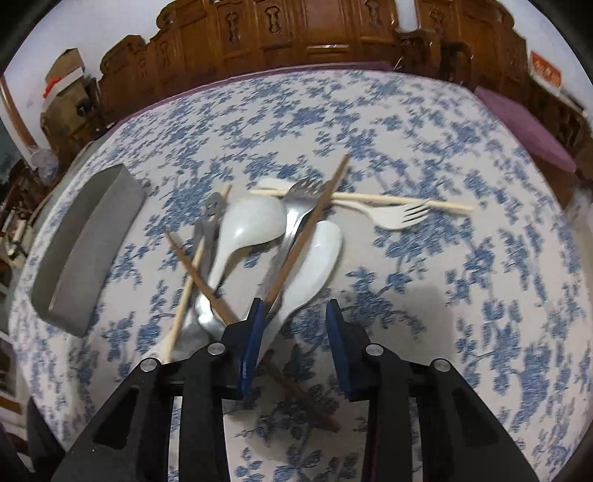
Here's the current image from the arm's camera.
Q1. farther from camera: the spot at pixel (220, 76) than the spot at pixel (472, 300)? Reply YES or NO.
A1. YES

Q2. How far into the scene is the spot at pixel (380, 204), counting from the camera? Measure in centimetres.
A2. around 17.6 cm

Q3. Now find how far the spot at pixel (453, 360) is from the spot at pixel (472, 300). Measure in centimetres.
A3. around 4.5 cm

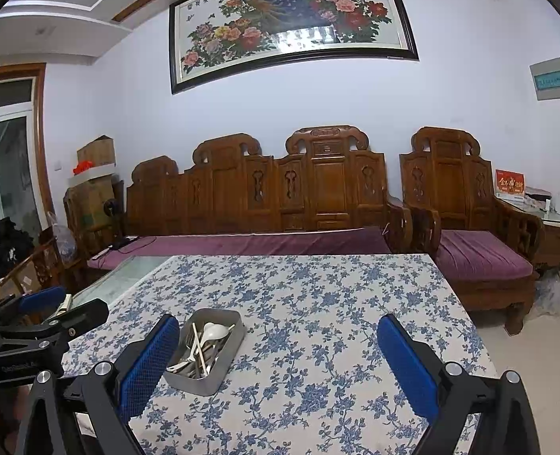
Q4. farther from camera: the spot at pixel (292, 263) than the spot at pixel (370, 310)? Reply YES or NO.
A4. YES

Q5. How far into the scene is the spot at pixel (176, 120), counting from the camera? Measure in centimetres.
A5. around 169.6 cm

Q6. Now find how far the spot at pixel (292, 263) is from the spot at pixel (370, 310). Measure in centimetres.
A6. around 35.3 cm

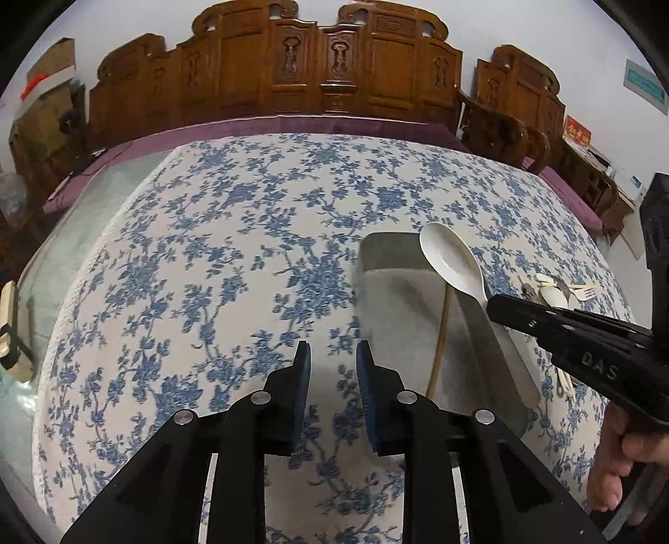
Q7. farther from camera: the spot at pixel (261, 103) than the spot at pixel (168, 217)? Reply YES or NO.
A7. YES

Q8. How far into the scene is the spot at pixel (468, 155), counting from the camera? Measure in centimetres.
A8. around 55.3 cm

Q9. Now find how far the spot at pixel (468, 155) is from the spot at pixel (168, 217). Measure in centimetres.
A9. around 69.4 cm

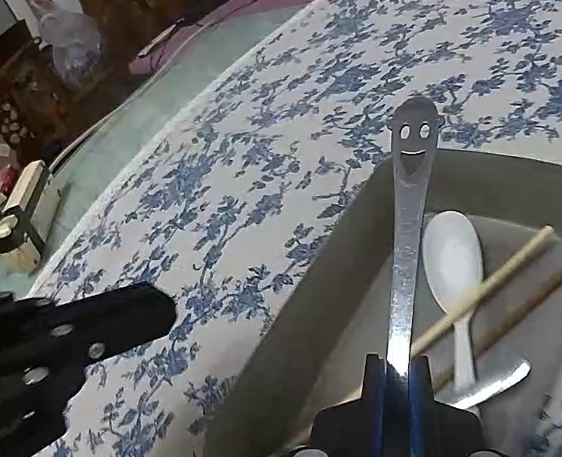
Q10. farther from camera: the spot at pixel (560, 142) than the spot at pixel (405, 280)? Reply YES or NO.
A10. YES

Q11. How far into the scene is the spot at pixel (244, 298), counting from the camera? Measure in centimetres.
A11. around 32.2 cm

Q12. Now find how far the spot at pixel (244, 298) is from the spot at pixel (20, 366). Measure in centimetres.
A12. around 21.4 cm

